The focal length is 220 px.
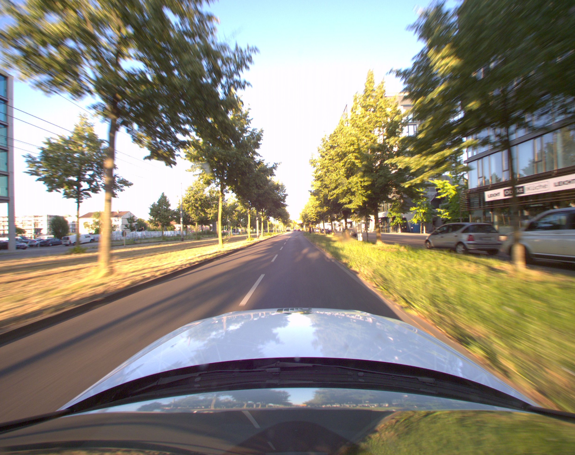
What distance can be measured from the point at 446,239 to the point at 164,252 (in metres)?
17.0

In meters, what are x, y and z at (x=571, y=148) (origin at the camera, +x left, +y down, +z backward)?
(-21.93, -5.97, -16.84)

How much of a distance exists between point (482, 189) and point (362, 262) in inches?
890

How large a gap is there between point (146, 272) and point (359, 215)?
640 inches

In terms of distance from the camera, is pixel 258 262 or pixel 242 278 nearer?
pixel 242 278

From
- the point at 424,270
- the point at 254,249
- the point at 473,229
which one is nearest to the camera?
the point at 424,270

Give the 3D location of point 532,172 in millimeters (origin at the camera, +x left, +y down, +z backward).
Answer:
(-20044, -4374, -17858)

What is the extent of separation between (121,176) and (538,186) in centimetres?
3416

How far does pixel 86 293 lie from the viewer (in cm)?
456

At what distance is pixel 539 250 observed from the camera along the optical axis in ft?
23.3

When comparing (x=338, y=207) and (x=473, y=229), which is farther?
(x=338, y=207)

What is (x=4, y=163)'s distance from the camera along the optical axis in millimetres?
30394

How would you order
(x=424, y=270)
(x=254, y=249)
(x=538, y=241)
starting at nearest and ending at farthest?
(x=424, y=270) < (x=538, y=241) < (x=254, y=249)

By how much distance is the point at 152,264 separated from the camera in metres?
9.17

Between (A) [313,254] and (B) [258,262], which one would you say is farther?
(A) [313,254]

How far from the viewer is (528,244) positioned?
7.41 metres

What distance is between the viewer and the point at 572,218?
6283mm

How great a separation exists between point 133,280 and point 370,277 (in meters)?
6.45

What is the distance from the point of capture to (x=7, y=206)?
99.2 feet

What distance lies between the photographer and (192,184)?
36.9 metres

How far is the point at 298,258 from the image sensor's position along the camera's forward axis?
35.6ft

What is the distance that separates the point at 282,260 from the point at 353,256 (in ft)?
11.4

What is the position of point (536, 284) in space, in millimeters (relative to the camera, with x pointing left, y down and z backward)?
(-5609, 1314, -4922)
